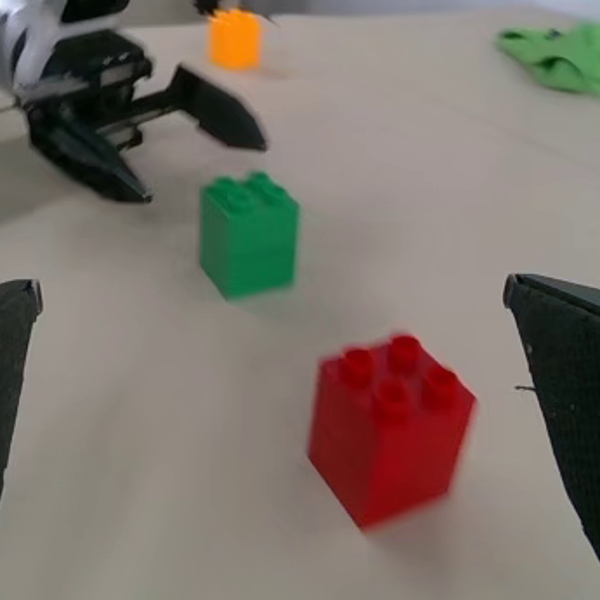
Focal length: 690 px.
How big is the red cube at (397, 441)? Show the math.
Real span ≈ 4.6 cm
Endpoints: (359, 350), (424, 503)
Span in pixels = √((424 − 359)² + (503 − 350)²) = 166 px
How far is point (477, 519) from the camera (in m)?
0.188
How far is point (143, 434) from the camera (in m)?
0.211
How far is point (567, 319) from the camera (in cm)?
8.7
